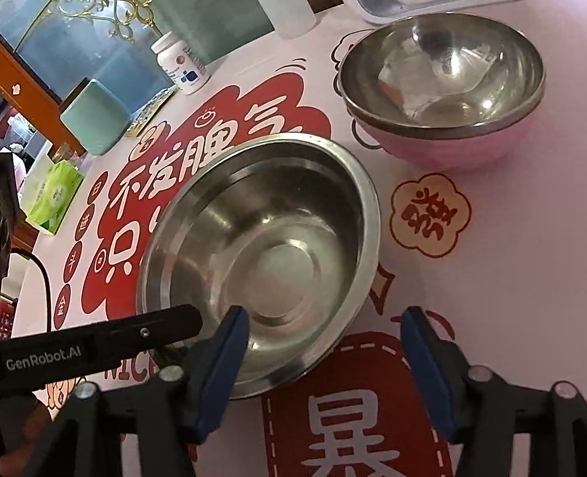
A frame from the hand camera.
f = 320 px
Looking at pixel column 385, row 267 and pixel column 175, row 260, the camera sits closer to pixel column 385, row 267.
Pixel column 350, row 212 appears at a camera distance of 15.8 cm.
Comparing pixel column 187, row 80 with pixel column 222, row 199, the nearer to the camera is pixel column 222, row 199.
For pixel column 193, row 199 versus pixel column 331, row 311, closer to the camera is pixel column 331, row 311.
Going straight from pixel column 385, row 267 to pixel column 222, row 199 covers 11.5 cm.
